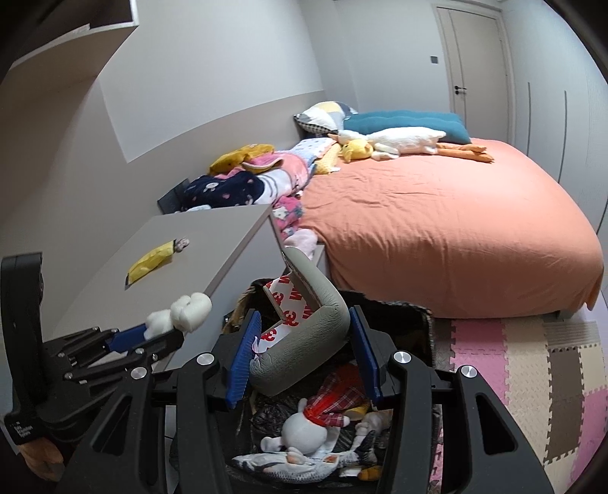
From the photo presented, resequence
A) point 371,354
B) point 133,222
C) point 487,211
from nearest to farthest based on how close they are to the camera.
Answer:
point 371,354
point 133,222
point 487,211

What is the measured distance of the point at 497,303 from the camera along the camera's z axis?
726mm

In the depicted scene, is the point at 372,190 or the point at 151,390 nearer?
the point at 151,390

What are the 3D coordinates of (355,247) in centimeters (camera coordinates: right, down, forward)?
(18.4, -2.7, 83.8)

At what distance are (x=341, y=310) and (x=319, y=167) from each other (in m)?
1.314

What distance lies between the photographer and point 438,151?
1229mm

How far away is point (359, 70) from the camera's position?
2038 millimetres

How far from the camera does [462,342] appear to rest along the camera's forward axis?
0.796m

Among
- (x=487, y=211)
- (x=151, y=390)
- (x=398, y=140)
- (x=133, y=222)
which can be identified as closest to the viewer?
(x=151, y=390)

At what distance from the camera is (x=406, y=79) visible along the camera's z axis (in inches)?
76.47

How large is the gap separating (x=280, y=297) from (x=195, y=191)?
72.2cm

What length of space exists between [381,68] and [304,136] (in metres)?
1.447

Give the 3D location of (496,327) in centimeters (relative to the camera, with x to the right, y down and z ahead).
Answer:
(88.9, 33.6, 77.4)

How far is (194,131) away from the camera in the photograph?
0.798 meters

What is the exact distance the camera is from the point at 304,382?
44.8 centimetres

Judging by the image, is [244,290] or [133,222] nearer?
[244,290]

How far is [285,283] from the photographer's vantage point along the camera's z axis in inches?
5.43

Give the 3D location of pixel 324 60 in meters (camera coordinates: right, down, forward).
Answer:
(0.232, -2.332, 2.062)

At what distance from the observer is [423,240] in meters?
0.753

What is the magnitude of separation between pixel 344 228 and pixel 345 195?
248 millimetres

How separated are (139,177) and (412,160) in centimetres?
139.7
